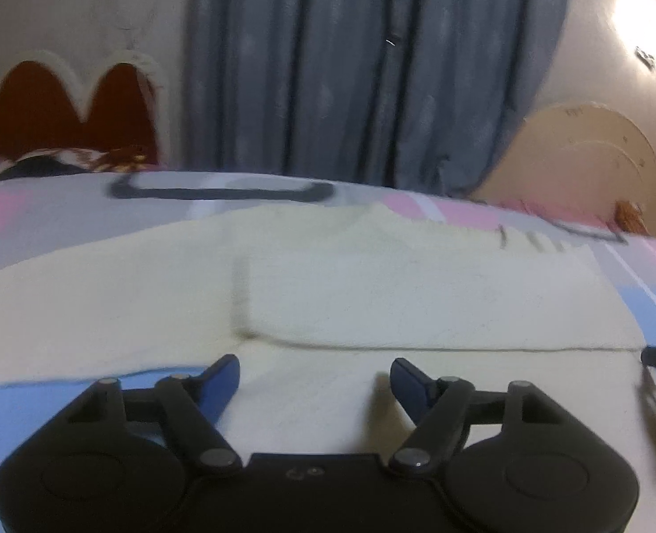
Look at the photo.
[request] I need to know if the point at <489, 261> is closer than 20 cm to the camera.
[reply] No.
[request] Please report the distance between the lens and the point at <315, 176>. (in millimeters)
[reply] It's 1231 mm away.
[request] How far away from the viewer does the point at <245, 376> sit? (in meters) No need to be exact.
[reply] Approximately 0.15 m.
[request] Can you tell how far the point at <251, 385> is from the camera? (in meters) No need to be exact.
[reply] Estimated at 0.15 m.
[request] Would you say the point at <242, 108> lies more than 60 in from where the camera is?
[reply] No.
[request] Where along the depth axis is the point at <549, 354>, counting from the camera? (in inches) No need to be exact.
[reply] The depth is 8 in.
